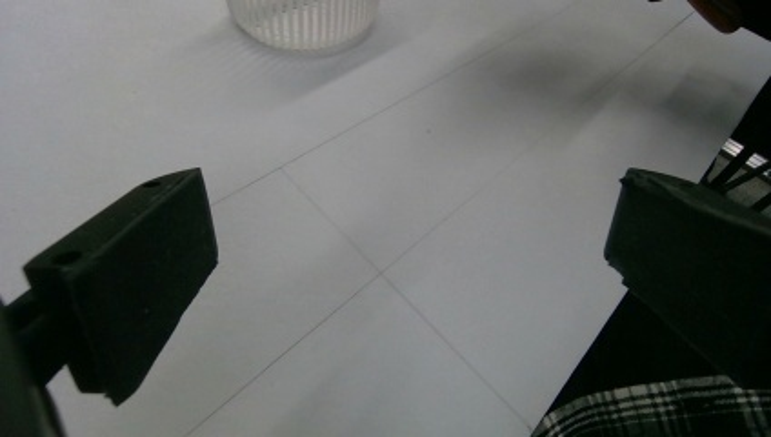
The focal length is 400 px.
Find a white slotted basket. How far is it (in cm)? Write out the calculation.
Location: (295, 24)
Edge pixels: (240, 25), (368, 25)
Size in pixels = 368 - 240 = 128 px
Actual size: about 9.8 cm
Distance = focal length * actual size / size in pixels = 400 * 9.8 / 128 = 30.6 cm
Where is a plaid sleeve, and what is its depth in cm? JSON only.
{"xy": [686, 406], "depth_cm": 21.9}
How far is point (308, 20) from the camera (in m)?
0.285
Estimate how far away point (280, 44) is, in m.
0.299
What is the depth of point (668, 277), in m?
0.075
